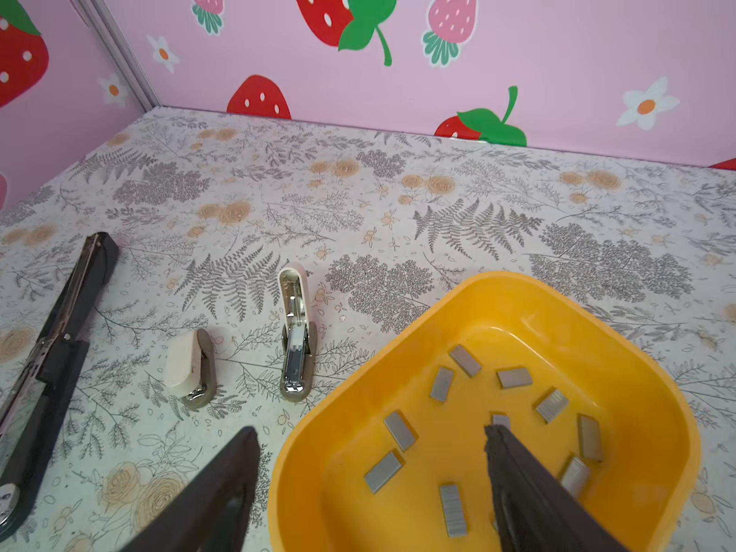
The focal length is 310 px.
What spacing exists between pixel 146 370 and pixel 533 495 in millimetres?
352

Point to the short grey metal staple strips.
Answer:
[441, 383]

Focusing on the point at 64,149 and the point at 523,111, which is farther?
the point at 64,149

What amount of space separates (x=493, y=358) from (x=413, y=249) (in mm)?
146

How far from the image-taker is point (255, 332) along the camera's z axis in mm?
323

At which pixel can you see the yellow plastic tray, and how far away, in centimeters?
(533, 291), 24.9 centimeters

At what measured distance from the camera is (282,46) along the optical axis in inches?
20.59

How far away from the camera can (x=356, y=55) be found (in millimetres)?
491

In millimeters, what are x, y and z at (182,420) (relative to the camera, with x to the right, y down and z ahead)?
(-163, 119, 277)

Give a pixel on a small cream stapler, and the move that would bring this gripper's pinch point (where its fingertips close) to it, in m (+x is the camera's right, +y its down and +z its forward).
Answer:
[187,366], offset (-0.151, 0.023, 0.168)

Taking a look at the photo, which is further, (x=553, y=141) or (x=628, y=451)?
(x=553, y=141)

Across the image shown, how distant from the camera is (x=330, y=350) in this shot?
303mm

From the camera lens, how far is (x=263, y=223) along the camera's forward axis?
41.8 centimetres

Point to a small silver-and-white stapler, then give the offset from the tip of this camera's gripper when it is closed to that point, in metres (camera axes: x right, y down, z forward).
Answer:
(294, 335), offset (-0.068, 0.003, 0.193)

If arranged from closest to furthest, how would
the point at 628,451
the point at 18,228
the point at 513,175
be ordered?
the point at 628,451 → the point at 513,175 → the point at 18,228

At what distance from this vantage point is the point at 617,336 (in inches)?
8.46

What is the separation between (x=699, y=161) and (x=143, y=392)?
0.74 m

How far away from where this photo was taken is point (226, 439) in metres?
0.26

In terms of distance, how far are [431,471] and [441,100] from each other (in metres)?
0.49

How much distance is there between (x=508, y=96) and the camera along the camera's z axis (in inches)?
18.02

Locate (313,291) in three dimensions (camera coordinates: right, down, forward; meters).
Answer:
(-0.060, 0.016, 0.346)

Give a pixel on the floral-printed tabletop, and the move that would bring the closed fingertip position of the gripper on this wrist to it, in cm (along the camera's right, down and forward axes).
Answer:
(462, 215), offset (12.1, -12.1, 29.8)
